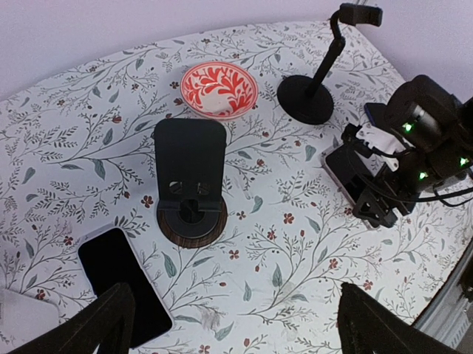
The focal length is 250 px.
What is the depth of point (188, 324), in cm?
27.1
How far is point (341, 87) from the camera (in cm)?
48.8
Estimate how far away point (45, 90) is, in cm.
37.2
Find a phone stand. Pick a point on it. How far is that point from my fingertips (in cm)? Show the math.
Where the fingertips would meet: pixel (234, 300), depth ~ 9.4 cm
Phone stand: pixel (189, 145), depth ~ 23.3 cm
Ahead = object depth - fingertip depth = 23.3 - 9.4 = 13.9 cm
Right of the fingertips ~ -4.2 cm
Down from the fingertips ~ -7.8 cm
Straight-line distance = sqrt(ahead**2 + right**2 + down**2) = sqrt(13.9**2 + (-4.2)**2 + (-7.8)**2) = 16.5 cm
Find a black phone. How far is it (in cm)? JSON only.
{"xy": [109, 261], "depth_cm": 27.4}
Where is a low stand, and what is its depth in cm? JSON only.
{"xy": [306, 99], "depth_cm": 43.2}
